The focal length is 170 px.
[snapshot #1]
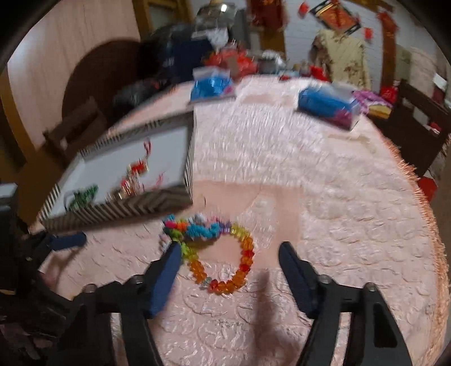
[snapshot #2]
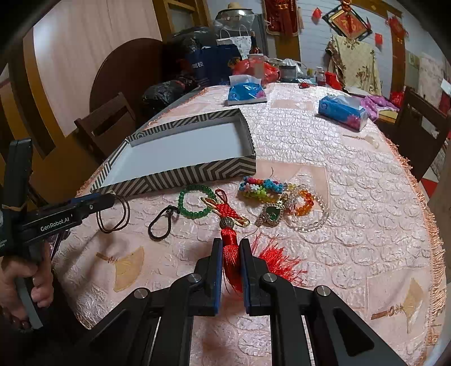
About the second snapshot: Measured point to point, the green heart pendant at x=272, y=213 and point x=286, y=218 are 20 millimetres apart.
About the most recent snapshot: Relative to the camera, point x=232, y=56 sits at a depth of 695 millimetres.
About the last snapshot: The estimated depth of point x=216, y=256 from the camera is 94 millimetres.
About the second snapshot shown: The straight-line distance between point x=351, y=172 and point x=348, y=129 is 196 millimetres.
